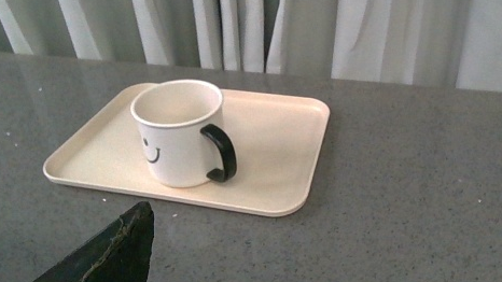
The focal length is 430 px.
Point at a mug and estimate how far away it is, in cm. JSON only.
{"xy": [178, 114], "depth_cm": 49.3}
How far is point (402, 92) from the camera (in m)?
0.654
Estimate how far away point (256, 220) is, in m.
0.428
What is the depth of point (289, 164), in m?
0.501
